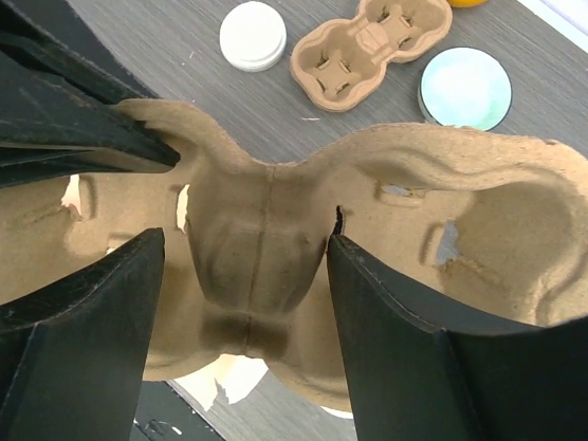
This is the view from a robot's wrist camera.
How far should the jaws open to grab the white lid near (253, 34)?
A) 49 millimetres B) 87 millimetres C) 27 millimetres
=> B)
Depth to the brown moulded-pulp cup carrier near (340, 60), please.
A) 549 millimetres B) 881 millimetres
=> A)
